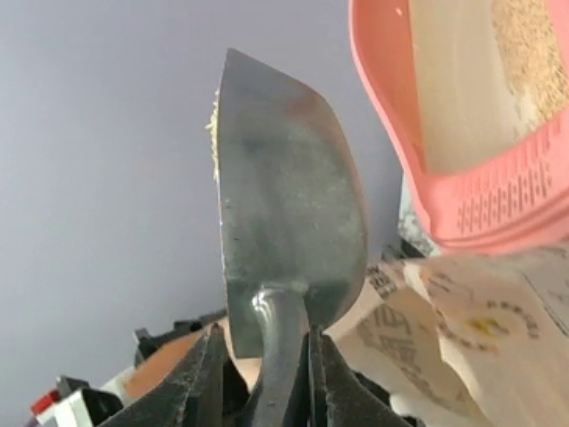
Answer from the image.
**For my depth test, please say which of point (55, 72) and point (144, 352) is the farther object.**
Point (55, 72).

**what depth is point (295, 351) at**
5.4 inches.

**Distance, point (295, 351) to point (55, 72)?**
27.4 inches.

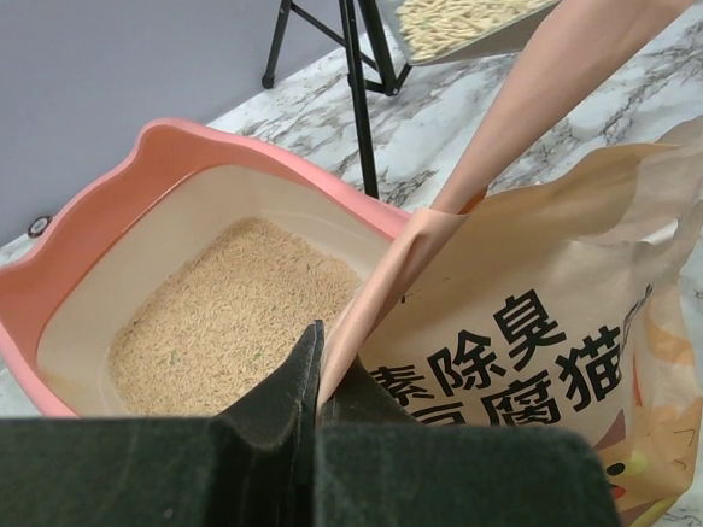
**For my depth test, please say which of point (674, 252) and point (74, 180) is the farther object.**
Point (74, 180).

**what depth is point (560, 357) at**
6.4 inches.

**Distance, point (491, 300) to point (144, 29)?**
24.8 inches.

